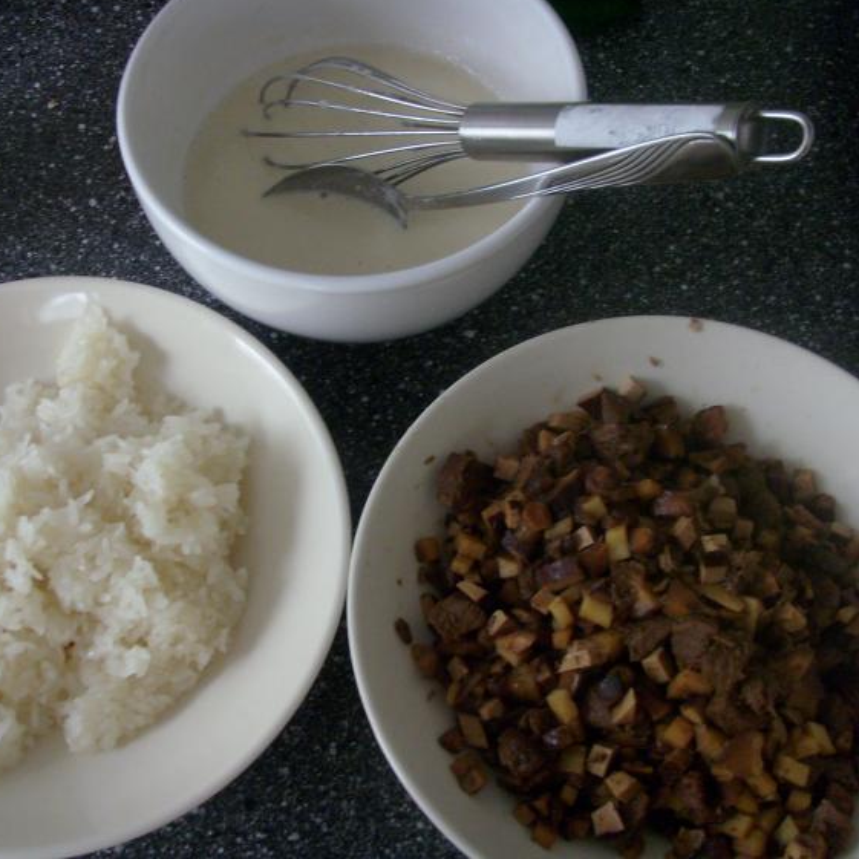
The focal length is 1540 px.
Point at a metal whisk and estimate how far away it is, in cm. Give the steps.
Position in the image: (498, 135)
Edges: (245, 130), (810, 144)
Size in the image = sqrt((810 - 245)^2 + (144 - 130)^2) = 565 px
True size: about 21.2 cm
Depth = focal length * true size / size in the image = 1540 * 21.2 / 565 = 57.8 cm
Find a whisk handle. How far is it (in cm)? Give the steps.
Position in the image: (617, 127)
Edges: (458, 127), (810, 130)
Size in the image = sqrt((810 - 458)^2 + (130 - 127)^2) = 352 px
True size: about 12.2 cm
Depth = focal length * true size / size in the image = 1540 * 12.2 / 352 = 53.4 cm
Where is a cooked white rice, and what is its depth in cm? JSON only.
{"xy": [22, 571], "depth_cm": 54.1}
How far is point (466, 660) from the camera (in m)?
0.532
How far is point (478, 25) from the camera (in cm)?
63.0
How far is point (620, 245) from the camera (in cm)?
65.1
